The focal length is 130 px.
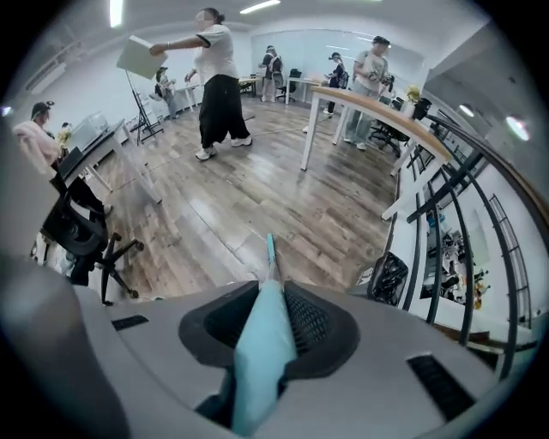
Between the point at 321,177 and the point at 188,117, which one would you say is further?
the point at 188,117

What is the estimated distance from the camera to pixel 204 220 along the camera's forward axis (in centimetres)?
84.0

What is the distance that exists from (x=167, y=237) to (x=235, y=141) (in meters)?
1.158

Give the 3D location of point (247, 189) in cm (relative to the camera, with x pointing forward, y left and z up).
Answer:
(102.2, 21.4, 21.6)

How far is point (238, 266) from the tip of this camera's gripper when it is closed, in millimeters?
711

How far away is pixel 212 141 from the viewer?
1127 millimetres

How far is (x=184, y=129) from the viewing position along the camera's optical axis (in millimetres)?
1403

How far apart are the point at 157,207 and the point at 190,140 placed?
0.970m

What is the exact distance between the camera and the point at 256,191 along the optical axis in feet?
3.379

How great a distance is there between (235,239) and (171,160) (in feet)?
3.659

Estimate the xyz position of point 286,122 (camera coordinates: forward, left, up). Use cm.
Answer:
(183.2, -20.7, 153.2)

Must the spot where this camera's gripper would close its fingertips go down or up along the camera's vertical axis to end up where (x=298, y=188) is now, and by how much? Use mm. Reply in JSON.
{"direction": "up", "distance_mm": 305}

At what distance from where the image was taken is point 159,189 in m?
0.890

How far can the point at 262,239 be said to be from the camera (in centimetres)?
84.7

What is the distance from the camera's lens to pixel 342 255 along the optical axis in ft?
2.869

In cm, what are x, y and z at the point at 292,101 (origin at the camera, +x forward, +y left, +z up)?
(266.6, -45.8, 294.3)

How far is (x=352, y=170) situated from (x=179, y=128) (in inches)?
95.18

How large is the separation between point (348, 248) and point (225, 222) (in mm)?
933

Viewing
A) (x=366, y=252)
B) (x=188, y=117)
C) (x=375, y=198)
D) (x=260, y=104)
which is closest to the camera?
(x=366, y=252)

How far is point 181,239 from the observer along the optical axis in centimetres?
74.7

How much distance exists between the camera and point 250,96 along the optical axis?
8.055ft

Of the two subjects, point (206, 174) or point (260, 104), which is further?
point (260, 104)

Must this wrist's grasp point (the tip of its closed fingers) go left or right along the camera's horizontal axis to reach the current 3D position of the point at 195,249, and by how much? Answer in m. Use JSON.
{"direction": "left", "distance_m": 0.492}

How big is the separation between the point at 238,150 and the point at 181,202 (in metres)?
0.787

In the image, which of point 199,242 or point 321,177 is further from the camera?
point 321,177

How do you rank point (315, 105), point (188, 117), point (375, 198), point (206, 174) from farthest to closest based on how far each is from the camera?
point (188, 117) → point (375, 198) → point (206, 174) → point (315, 105)

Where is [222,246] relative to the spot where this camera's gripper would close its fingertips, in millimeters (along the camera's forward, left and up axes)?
(674, 319, -136)
